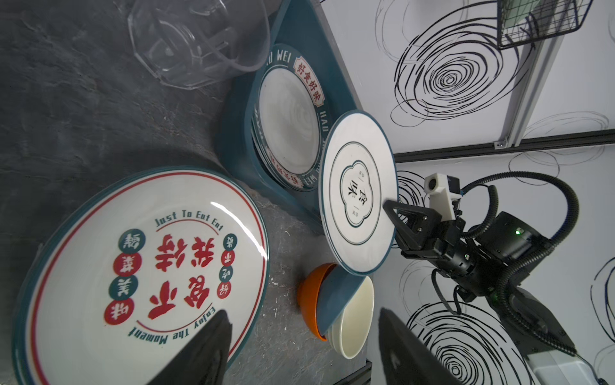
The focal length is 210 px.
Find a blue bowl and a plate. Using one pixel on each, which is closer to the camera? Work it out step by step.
Blue bowl: pixel (340, 285), depth ≈ 31.4 cm
Plate: pixel (156, 257), depth ≈ 18.8 cm
Depths: 18.8 < 31.4
Closer: plate
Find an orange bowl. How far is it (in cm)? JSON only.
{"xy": [308, 289], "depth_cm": 34.1}
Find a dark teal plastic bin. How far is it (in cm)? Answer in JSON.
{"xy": [298, 31], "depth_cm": 30.6}
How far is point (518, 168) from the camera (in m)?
0.722
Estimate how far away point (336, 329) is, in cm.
29.7
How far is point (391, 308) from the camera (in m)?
0.743
